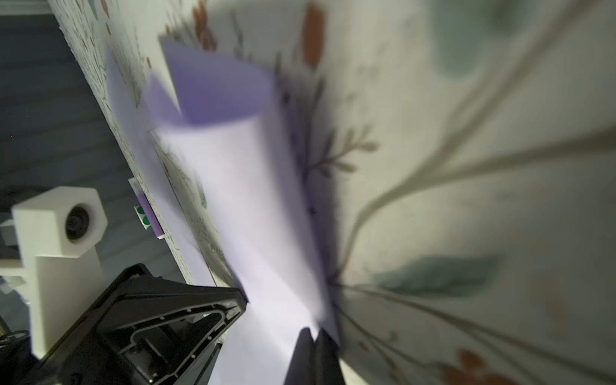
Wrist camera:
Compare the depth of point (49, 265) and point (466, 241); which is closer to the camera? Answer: point (466, 241)
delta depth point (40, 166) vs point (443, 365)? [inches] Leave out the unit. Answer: 19.7
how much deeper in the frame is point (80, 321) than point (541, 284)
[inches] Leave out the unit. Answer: 4.5
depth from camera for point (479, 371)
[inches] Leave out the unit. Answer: 1.9
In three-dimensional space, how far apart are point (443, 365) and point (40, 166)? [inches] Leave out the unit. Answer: 30.7
